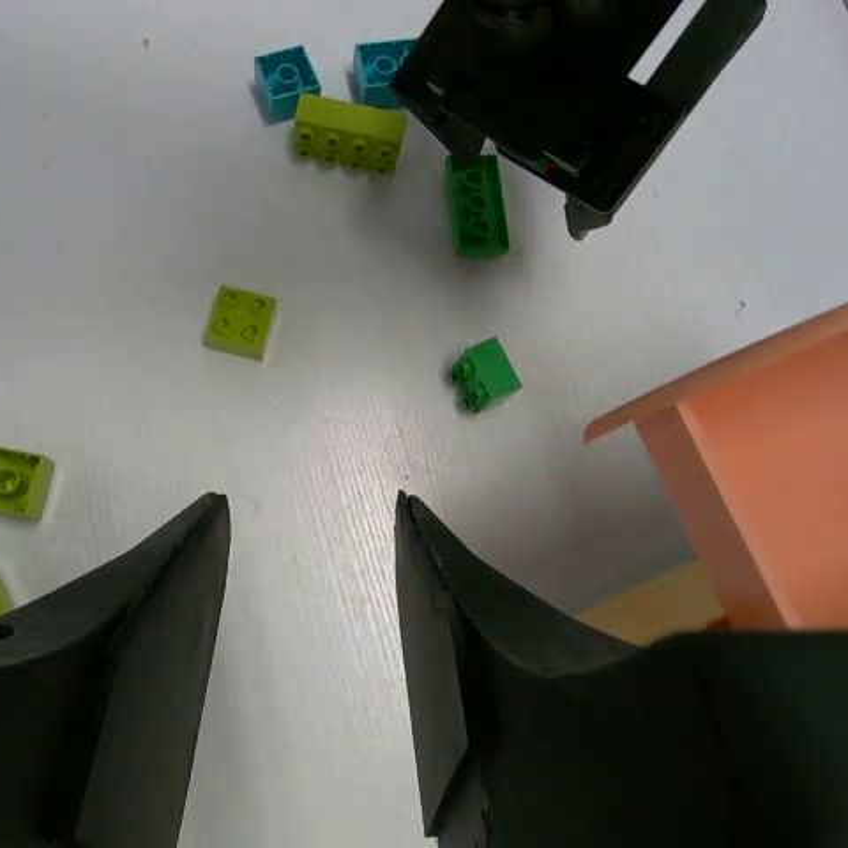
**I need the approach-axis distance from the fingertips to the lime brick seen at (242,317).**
around 0.21 m

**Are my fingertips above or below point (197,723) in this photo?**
above

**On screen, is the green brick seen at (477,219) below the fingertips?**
no

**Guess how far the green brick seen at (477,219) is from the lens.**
around 0.41 m

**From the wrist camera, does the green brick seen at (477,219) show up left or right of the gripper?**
right

